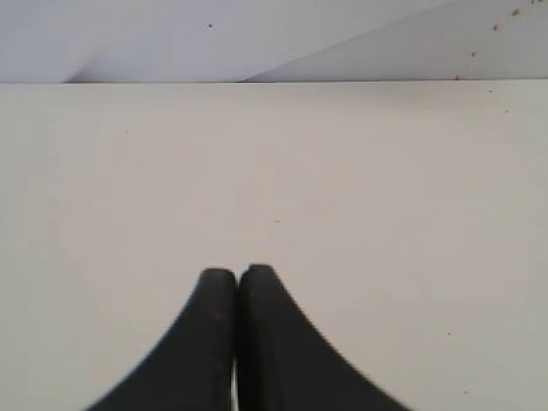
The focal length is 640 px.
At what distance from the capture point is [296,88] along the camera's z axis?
27.07 inches

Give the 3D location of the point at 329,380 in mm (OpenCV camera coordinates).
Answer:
(7, 22, 84)

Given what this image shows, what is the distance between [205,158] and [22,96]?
0.221 m

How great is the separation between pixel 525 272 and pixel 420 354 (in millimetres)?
117

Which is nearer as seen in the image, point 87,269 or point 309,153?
point 87,269

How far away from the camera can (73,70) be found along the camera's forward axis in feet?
2.084

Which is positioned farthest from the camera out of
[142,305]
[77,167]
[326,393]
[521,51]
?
[521,51]

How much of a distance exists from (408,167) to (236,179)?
15.0 centimetres

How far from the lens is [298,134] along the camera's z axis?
59.9 cm

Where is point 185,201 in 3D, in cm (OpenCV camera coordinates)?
(-6.9, -0.3, 49.2)

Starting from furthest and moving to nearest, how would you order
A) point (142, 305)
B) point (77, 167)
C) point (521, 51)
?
1. point (521, 51)
2. point (77, 167)
3. point (142, 305)

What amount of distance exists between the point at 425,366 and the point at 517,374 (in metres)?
0.050

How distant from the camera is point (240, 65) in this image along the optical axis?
66.3 cm

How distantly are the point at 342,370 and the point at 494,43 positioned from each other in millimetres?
688

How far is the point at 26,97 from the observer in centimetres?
62.5

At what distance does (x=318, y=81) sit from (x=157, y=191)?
274 mm

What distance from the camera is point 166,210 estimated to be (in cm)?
48.1

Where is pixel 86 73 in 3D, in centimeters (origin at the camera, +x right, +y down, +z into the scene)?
(-19.2, -13.6, 64.0)

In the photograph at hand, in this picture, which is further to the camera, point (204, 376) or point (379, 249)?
point (379, 249)

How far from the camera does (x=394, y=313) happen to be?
0.406 metres

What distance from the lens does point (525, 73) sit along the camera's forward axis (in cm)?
73.8

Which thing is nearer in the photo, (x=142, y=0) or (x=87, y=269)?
(x=87, y=269)

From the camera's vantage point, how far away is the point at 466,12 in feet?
2.208
